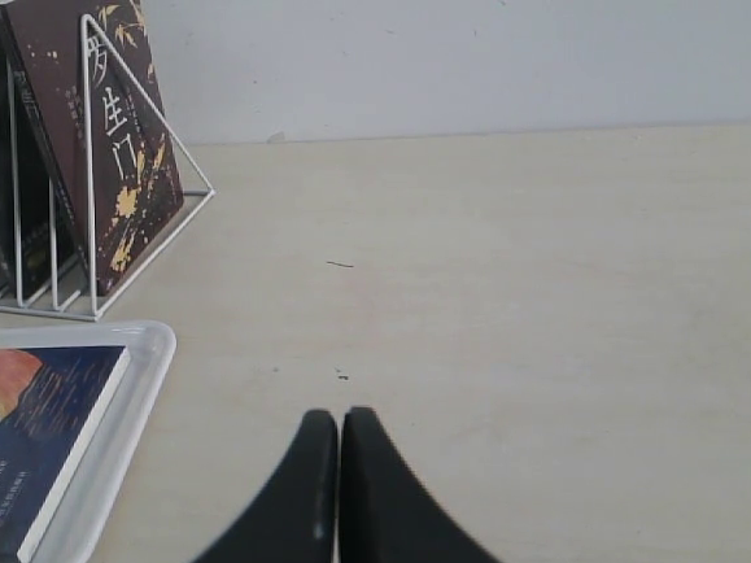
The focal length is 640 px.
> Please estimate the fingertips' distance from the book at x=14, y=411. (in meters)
0.306 m
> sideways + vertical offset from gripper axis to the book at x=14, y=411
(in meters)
0.181 m left, then 0.121 m down
